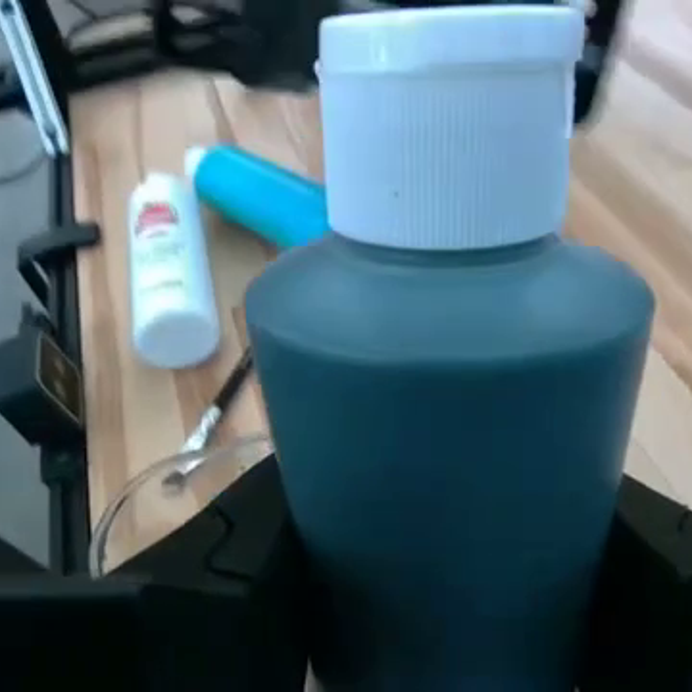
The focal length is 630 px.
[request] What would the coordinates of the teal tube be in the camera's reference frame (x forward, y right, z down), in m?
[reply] [0.416, -0.070, -0.100]
